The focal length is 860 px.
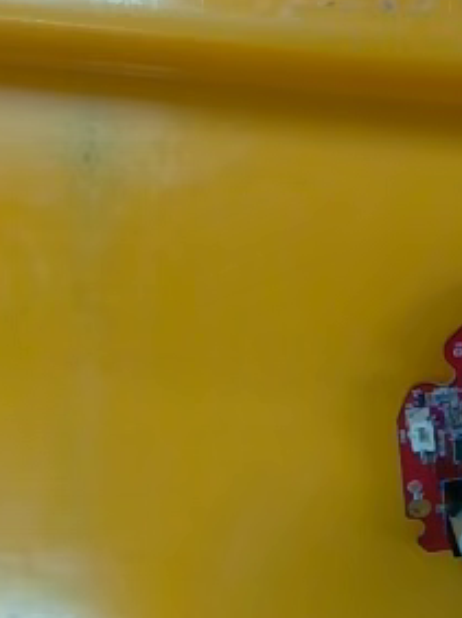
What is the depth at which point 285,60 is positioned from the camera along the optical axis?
0.535 ft

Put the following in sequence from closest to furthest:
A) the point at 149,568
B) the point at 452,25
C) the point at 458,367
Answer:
the point at 452,25
the point at 458,367
the point at 149,568

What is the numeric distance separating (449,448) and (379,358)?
2.9cm

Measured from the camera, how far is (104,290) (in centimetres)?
21.9

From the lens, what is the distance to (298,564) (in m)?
0.235

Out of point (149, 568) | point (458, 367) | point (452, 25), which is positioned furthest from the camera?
point (149, 568)

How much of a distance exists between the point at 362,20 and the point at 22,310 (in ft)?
0.378

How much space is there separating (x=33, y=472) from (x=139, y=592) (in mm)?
45

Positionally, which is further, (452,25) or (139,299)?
(139,299)

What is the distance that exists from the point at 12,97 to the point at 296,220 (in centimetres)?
7.4

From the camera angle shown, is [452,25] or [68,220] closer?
[452,25]

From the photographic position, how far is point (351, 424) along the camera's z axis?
225 mm

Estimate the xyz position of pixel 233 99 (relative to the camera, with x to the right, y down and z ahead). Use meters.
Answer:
(0.001, -0.050, 0.207)

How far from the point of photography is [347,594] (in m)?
0.237

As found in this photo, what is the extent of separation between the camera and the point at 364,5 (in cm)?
15.1

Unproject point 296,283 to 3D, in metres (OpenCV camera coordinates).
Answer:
(0.017, -0.006, 0.217)

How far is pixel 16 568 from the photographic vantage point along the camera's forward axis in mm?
238

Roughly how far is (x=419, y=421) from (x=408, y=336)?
23mm

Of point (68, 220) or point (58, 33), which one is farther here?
point (68, 220)

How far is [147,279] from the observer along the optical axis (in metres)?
0.218

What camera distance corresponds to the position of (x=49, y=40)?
16.5 centimetres

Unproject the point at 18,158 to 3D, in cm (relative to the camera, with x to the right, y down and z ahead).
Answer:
(-5.1, -3.6, 21.2)

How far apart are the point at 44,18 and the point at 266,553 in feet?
0.490
